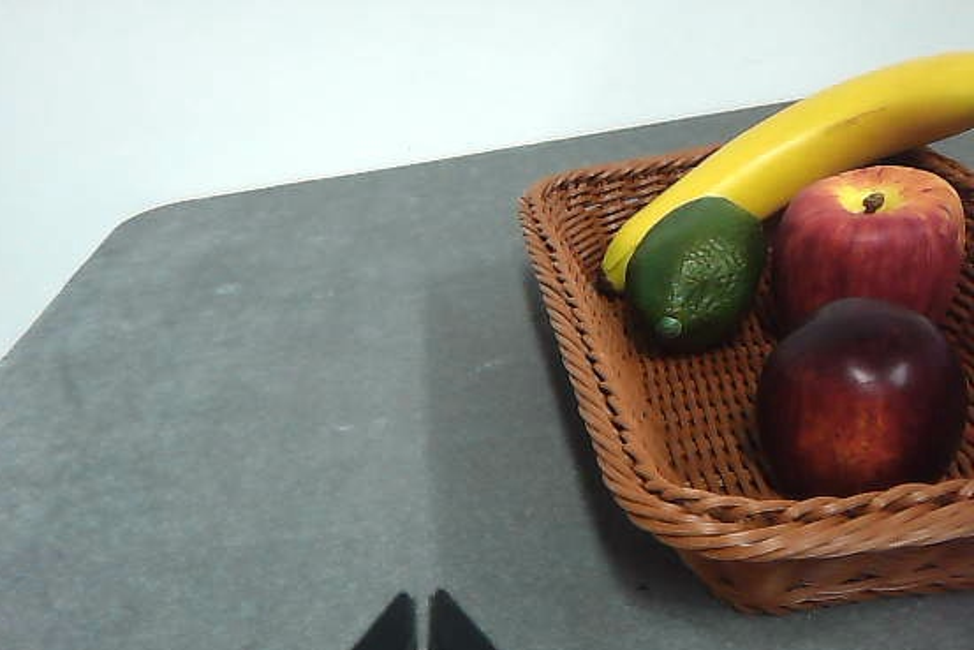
**Question:** If the green fruit @ 694,272 were shoved sideways into the banana, which side of the green fruit @ 694,272 would take the hit, right or left, as the camera sees it?
1) left
2) right
**Answer:** 2

**Question:** With sorted(objs, key=lambda o: -o.x), would the brown wicker basket @ 670,418 appear after or before a detection at the image's centre column?
1) after
2) before
**Answer:** 2

**Question:** The banana would vanish from the frame earliest under a pan in which direction, left or right?
1) left
2) right
**Answer:** 1

**Question:** Counting objects from the left edge of the photo, would the green fruit @ 694,272 be counted before the red apple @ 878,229?
1) no
2) yes
**Answer:** 2

**Question:** If you scatter-plot the objects' pixel coordinates on matplotlib's default y-up axes without inverting them, which of the banana or the red apple is plotted lower?
1) the red apple
2) the banana
**Answer:** 2

**Question:** Ranked by vertical place in the image, with rank 1 nearest the top edge, which of the banana or the red apple has the lower-numbered rank?
1) the red apple
2) the banana
**Answer:** 2

